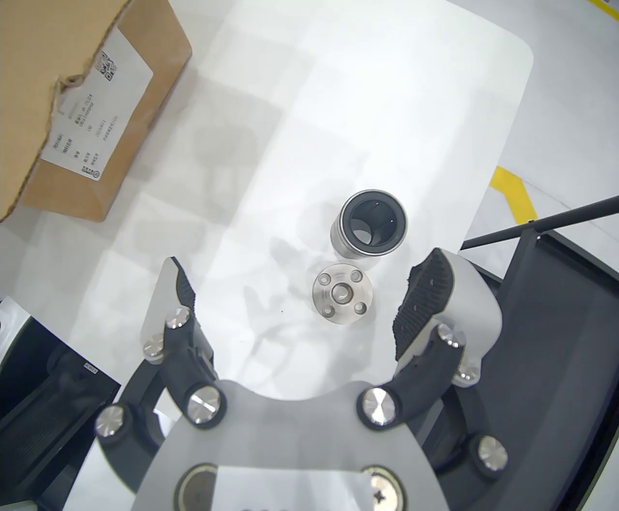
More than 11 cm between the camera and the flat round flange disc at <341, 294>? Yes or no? Yes
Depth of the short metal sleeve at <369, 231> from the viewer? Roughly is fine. 24 cm
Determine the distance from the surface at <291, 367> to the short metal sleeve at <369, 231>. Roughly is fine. 16 cm
